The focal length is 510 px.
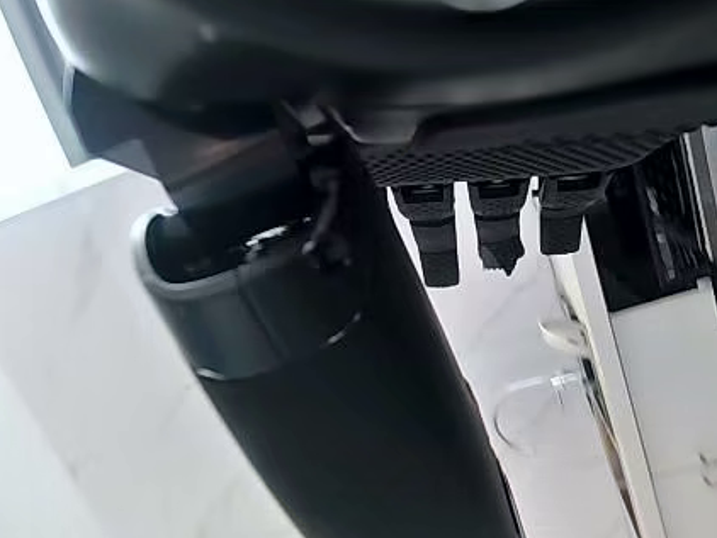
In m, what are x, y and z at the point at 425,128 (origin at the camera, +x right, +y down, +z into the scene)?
(0.008, -0.017, 0.061)

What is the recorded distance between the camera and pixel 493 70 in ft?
0.171

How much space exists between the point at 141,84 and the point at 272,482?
5.8 cm

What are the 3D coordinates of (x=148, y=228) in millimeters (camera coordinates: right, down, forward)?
(-28, -5, 74)

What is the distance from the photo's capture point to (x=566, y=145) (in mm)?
72

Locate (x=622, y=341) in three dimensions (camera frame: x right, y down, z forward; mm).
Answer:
(528, 143, 954)

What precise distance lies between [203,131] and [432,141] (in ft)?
0.090

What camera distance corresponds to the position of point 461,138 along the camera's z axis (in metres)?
0.064

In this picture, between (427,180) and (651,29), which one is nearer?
(651,29)

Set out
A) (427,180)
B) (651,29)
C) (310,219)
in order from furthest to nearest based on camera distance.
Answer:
(427,180) > (310,219) > (651,29)

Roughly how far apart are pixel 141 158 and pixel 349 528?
62mm

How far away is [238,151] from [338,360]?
30mm

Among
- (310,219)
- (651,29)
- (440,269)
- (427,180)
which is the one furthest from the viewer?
(440,269)

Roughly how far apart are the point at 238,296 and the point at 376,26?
3.7cm

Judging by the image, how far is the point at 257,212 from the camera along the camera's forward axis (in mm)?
70

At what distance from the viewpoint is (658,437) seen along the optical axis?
97.3cm

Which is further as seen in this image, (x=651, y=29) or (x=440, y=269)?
(x=440, y=269)

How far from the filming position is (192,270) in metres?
0.072

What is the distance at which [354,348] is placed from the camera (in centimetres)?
7.3

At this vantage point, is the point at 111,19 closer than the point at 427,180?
Yes

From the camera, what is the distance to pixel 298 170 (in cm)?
6.7

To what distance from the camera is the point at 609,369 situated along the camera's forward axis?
0.951 m
